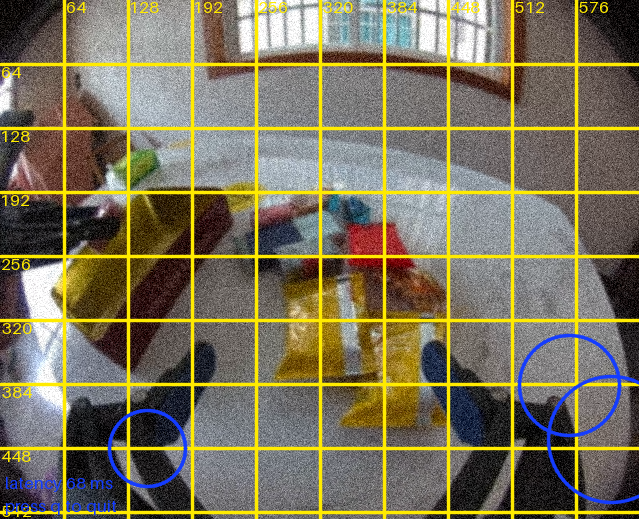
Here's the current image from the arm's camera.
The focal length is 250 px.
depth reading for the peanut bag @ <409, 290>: 20.8cm
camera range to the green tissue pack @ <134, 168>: 44.8cm
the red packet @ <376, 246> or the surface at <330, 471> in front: the surface at <330, 471>
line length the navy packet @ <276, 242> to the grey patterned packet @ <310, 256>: 5.0cm
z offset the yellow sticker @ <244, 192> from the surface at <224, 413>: 22.0cm
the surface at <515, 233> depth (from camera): 29.7cm
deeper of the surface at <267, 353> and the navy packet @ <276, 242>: the navy packet @ <276, 242>
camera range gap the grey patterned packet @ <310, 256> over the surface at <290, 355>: 6.3cm
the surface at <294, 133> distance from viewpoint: 107.4cm
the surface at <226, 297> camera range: 22.9cm
